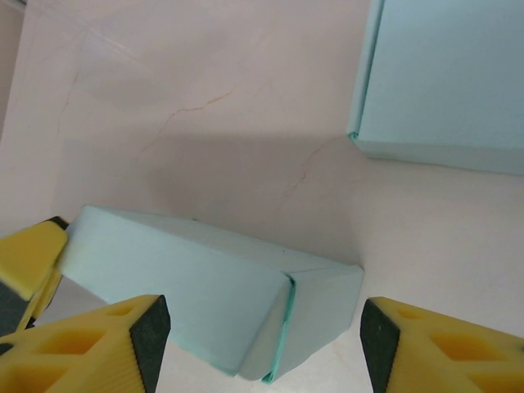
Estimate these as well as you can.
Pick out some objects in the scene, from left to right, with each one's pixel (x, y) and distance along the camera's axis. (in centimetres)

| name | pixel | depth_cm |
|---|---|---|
| yellow plastic object | [29, 279] | 15.9 |
| light blue box | [251, 309] | 11.8 |
| light blue box | [441, 82] | 15.8 |

